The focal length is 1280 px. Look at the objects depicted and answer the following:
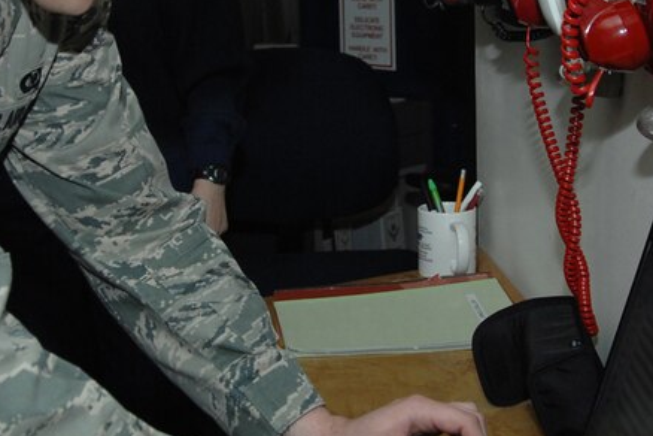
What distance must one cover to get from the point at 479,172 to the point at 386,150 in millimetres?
602

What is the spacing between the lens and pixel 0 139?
1236 millimetres

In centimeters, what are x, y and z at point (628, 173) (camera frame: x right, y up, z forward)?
(32, 5, 138)

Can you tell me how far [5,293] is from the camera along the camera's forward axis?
2.74 feet

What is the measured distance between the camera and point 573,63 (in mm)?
1087

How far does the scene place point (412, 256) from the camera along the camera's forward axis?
8.98ft

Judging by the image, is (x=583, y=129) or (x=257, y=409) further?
(x=583, y=129)

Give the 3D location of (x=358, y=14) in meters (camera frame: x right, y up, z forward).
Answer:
(0.08, 0.51, 3.20)

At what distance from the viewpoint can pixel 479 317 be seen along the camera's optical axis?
1701 millimetres

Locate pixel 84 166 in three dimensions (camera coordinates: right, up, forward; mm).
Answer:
(-248, 53, 1301)

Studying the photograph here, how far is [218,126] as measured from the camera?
7.75 feet

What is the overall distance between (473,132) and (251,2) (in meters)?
1.26

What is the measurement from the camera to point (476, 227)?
6.47 ft

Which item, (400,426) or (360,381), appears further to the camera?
(360,381)

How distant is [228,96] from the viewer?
7.84 ft

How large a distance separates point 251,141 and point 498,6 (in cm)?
130

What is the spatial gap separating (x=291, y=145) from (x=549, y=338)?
1.34 metres

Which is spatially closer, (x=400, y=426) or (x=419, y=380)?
(x=400, y=426)

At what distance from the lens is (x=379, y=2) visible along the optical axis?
3.16 m

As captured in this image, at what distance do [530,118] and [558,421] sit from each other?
579 mm

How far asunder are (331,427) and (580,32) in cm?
44
